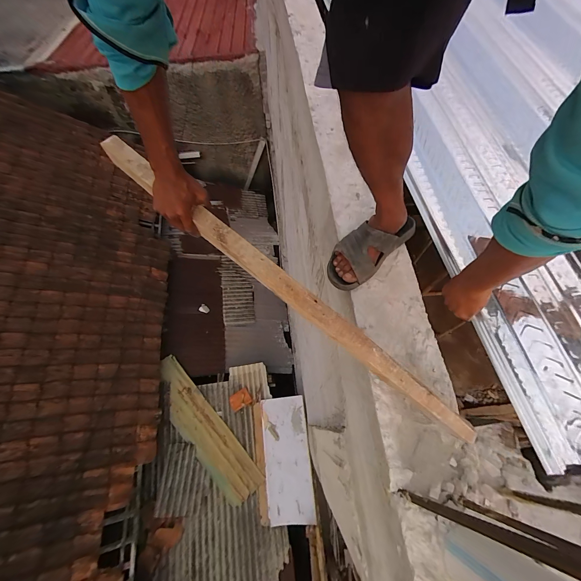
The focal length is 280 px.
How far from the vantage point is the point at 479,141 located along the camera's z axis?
2.529ft

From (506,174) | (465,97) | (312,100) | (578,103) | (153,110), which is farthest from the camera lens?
(312,100)

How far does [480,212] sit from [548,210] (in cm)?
48.1

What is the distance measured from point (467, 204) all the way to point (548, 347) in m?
0.36

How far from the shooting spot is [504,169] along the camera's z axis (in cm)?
71.2

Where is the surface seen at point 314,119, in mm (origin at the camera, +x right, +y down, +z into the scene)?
(80, -581, 937)

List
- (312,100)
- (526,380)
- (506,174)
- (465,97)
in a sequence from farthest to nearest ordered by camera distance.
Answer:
(312,100), (465,97), (506,174), (526,380)

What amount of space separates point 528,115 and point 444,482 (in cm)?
112.5

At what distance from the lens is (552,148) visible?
21.7cm

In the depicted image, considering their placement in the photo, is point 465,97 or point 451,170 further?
point 465,97

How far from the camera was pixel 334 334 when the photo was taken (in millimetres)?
491

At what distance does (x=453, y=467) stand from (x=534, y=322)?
32.3 centimetres

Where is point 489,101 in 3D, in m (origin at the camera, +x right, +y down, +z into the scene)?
(0.657, -0.625, 0.911)

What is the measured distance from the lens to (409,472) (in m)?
0.49

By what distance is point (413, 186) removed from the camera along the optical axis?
70.9 centimetres

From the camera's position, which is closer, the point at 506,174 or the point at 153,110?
the point at 153,110

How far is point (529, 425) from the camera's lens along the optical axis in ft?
1.53

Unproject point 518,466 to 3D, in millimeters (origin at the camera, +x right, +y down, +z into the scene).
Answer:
(410, 316, 496)

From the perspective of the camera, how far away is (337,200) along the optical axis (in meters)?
0.77

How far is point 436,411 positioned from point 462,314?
19.6 cm

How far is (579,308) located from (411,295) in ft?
1.02

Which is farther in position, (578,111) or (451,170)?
(451,170)

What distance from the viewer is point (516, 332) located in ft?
1.84
